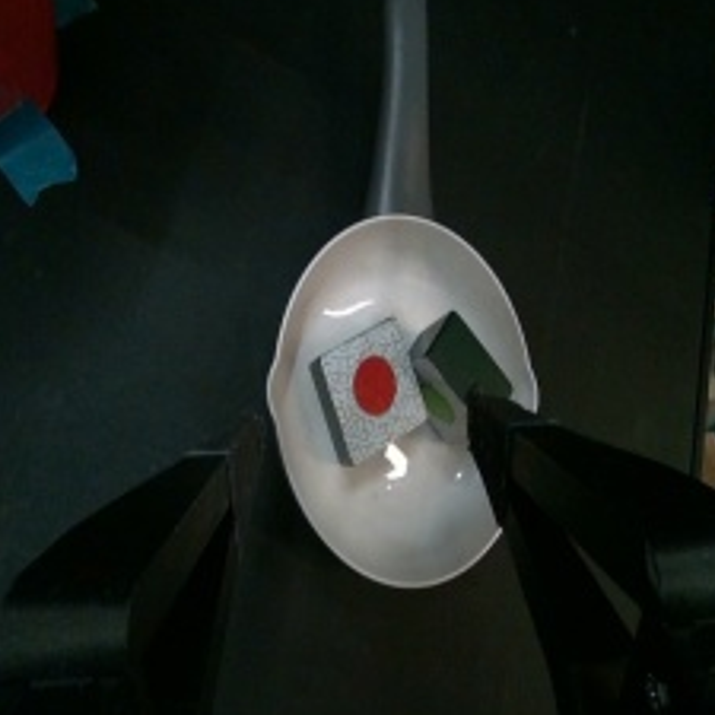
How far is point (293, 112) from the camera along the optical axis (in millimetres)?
347

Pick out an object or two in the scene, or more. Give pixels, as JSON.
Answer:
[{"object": "white long-handled pan", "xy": [389, 319]}, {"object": "dark green cube", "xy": [465, 357]}]

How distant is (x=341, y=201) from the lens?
1.152ft

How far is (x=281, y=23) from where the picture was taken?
35.1 centimetres

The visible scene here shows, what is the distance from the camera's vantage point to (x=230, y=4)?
1.117ft

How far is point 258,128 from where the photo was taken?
0.338 metres
